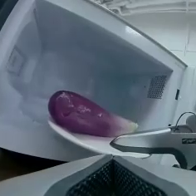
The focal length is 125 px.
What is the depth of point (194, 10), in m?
1.650
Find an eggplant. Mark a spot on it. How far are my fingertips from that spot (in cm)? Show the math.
Where the fingertips would meet: at (124, 149), depth ≈ 11.0 cm
Eggplant: at (78, 111), depth ≈ 15.0 cm
Forward = object depth - fingertip depth = 15.0 - 11.0 = 4.0 cm
Right of the fingertips ≈ -5.4 cm
Down from the fingertips ≈ -2.8 cm
Straight-line distance = √(forward² + right² + down²) = √(4.0² + (-5.4)² + (-2.8)²) = 7.3 cm
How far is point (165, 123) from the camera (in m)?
0.247
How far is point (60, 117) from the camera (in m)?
0.140
